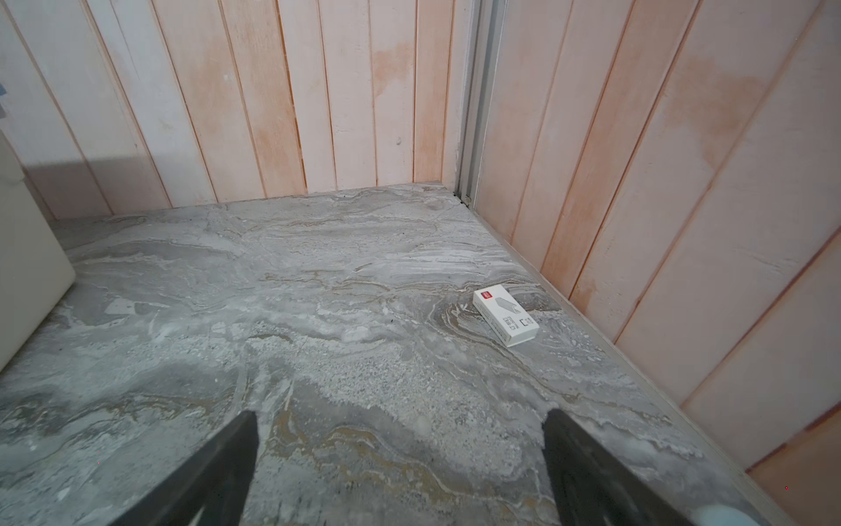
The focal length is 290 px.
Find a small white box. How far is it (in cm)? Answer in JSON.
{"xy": [506, 316], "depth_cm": 25.6}
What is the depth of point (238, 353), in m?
0.241
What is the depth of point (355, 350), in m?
0.245
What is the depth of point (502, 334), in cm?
25.1
